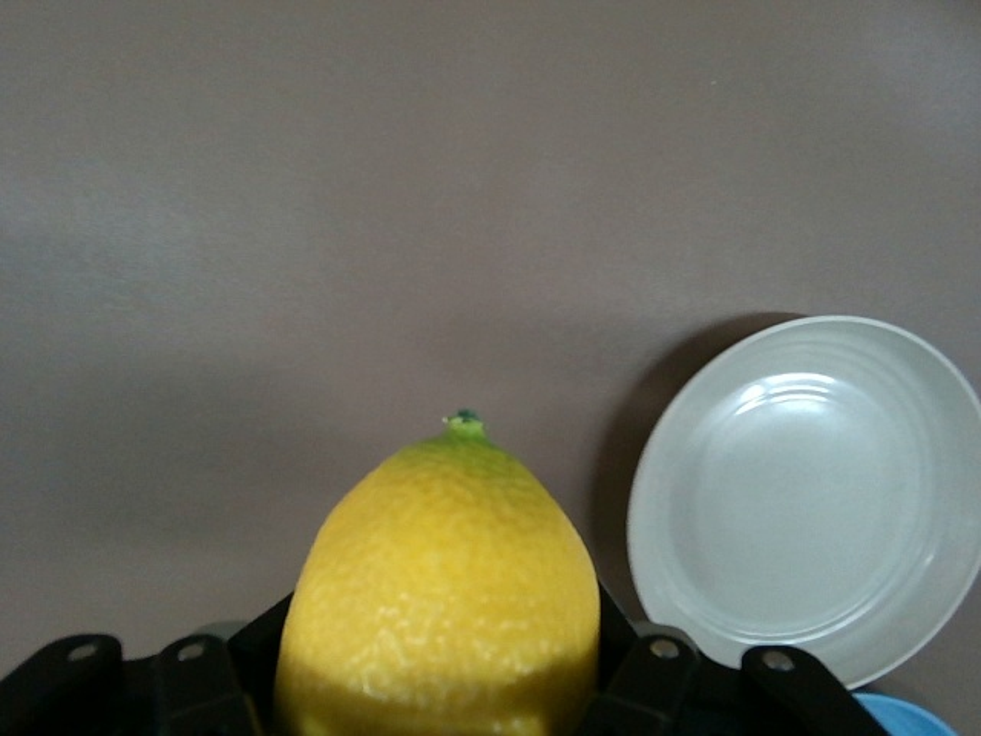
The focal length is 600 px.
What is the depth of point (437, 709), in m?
0.090
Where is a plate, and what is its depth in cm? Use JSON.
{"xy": [805, 512], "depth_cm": 30.8}
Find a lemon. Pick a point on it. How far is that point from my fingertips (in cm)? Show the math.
Where the fingertips would meet: pixel (458, 599), depth: about 16.4 cm
Lemon: pixel (445, 614), depth: about 9.5 cm
Forward = object depth - fingertip depth = 9.5 - 16.4 = -6.9 cm
Right of the fingertips: about 0.2 cm
Down from the fingertips: about -2.4 cm
Straight-line distance = sqrt(forward^2 + right^2 + down^2) = sqrt((-6.9)^2 + 0.2^2 + (-2.4)^2) = 7.3 cm
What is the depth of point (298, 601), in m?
0.109
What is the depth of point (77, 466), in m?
0.267
